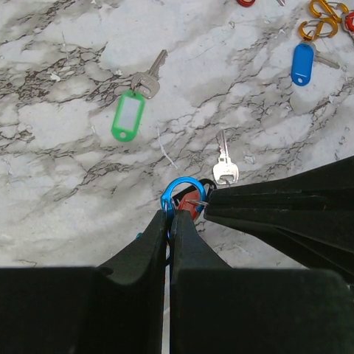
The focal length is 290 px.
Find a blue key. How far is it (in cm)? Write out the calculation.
Position in the image: (301, 64)
Edge pixels: (292, 63), (312, 65)
Apparent span = √((312 − 292)² + (65 − 63)²) = 20 px
Physical span ≈ 2.2 cm
Distance from the camera = focal length × physical span / apparent span = 290 × 2.2 / 20 = 31.9 cm
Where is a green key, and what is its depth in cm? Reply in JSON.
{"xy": [130, 115], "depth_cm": 26.0}
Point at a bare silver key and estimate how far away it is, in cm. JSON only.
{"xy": [224, 167], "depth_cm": 27.2}
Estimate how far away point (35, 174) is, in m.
0.237
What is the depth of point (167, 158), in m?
0.263
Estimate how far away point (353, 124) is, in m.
0.312
